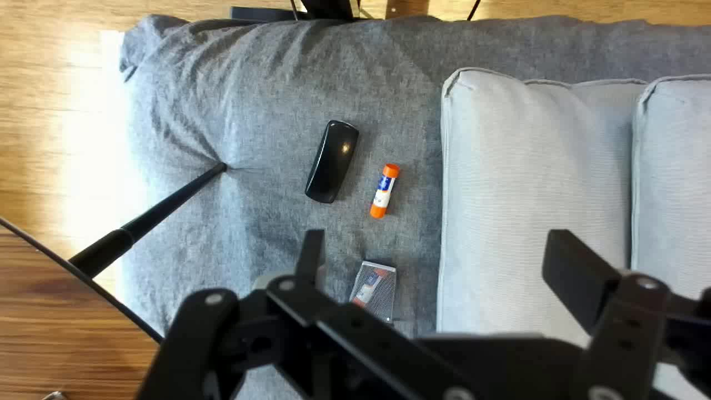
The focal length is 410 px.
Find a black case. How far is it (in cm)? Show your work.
Position in the image: (332, 161)
Edges: (317, 201), (346, 122)
Span in the image = √((346 − 317)² + (201 − 122)²) = 84 px
Actual span ≈ 15.9 cm
Distance = focal length × actual span / span in the image = 410 × 15.9 / 84 = 77.6 cm
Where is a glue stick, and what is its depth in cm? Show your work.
Position in the image: (384, 191)
Edges: (375, 218), (393, 164)
Span in the image = √((393 − 375)² + (218 − 164)²) = 57 px
Actual span ≈ 10.8 cm
Distance = focal length × actual span / span in the image = 410 × 10.8 / 57 = 77.7 cm
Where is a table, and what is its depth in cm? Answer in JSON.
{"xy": [66, 310], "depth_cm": 33.6}
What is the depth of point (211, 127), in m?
0.807
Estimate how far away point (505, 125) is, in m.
0.595
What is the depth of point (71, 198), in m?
1.306
